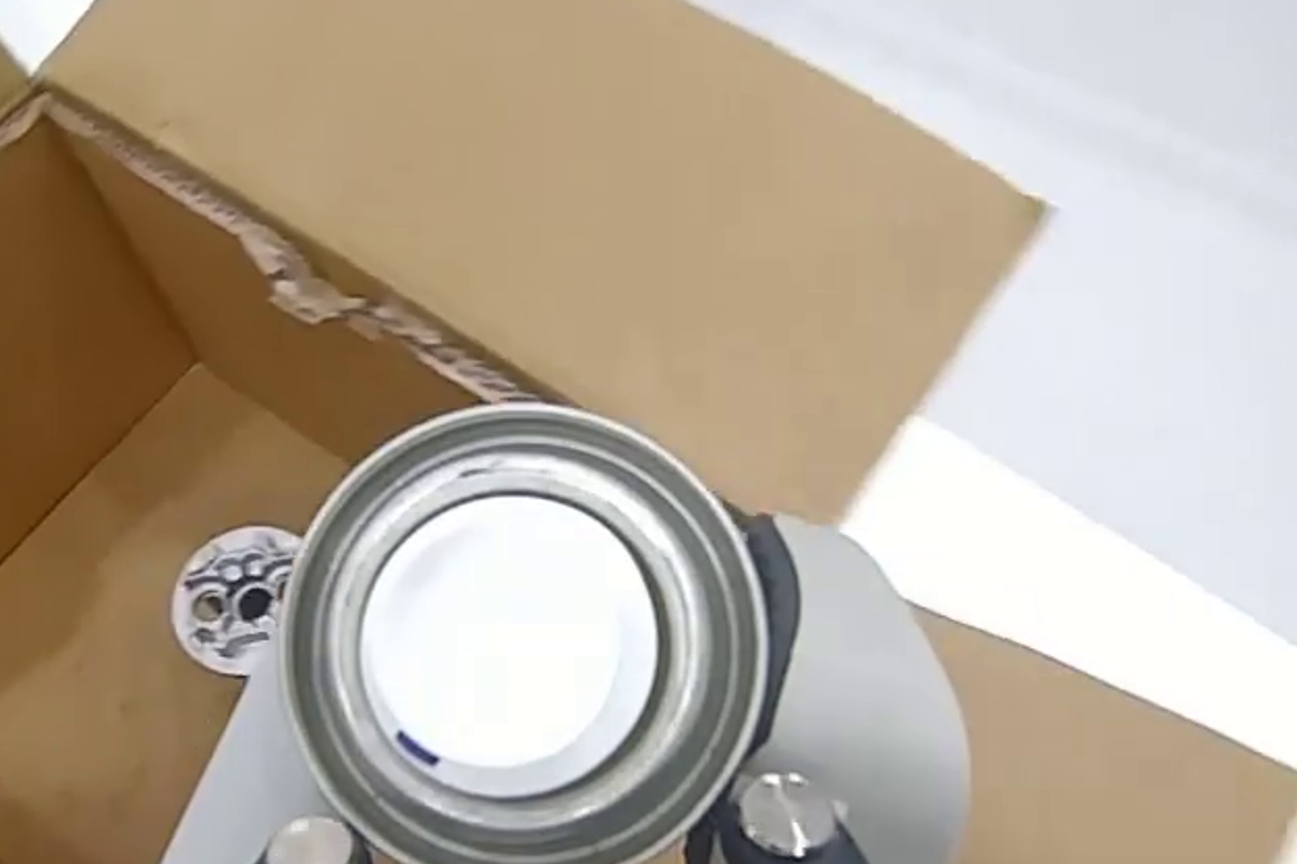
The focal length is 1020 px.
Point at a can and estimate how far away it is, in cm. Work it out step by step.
Position in the image: (519, 651)
Edge pixels: (280, 648), (765, 648)
Size in the image = 765 - 280 = 485 px
Physical size ≈ 4.7 cm
Distance from the camera = focal length · physical size / size in the image = 1020 · 4.7 / 485 = 9.9 cm
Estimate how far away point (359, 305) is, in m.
0.312
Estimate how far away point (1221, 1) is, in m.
1.397
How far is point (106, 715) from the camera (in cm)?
41.5
